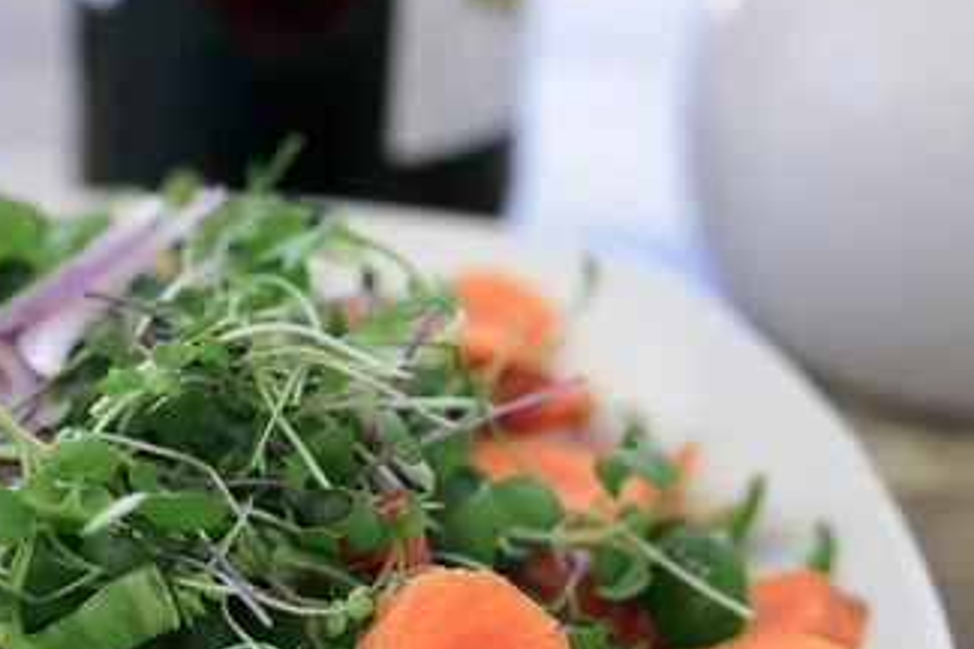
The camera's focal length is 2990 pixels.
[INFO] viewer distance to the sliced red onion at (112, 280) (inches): 19
